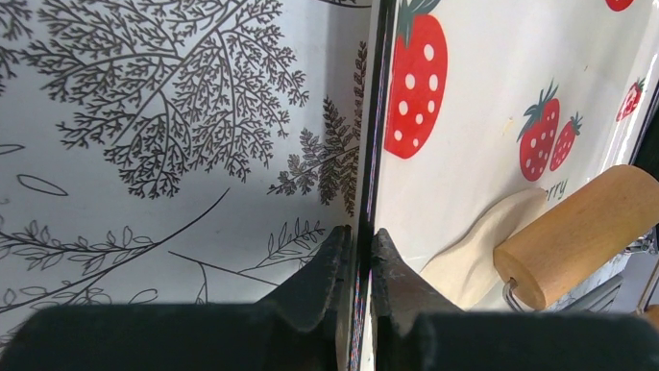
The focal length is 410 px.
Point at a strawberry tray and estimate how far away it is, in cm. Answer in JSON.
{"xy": [525, 37], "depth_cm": 19.3}
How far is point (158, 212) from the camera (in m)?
0.10
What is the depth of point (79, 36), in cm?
7.9
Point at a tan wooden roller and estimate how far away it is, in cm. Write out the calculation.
Pixel: (588, 228)
Edge pixels: (515, 281), (657, 182)
Size in pixels = sqrt((657 - 515)^2 + (281 - 182)^2) = 173 px
Real size: about 10.6 cm
Depth = focal length * real size / size in pixels = 410 * 10.6 / 173 = 25.1 cm
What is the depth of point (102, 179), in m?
0.09
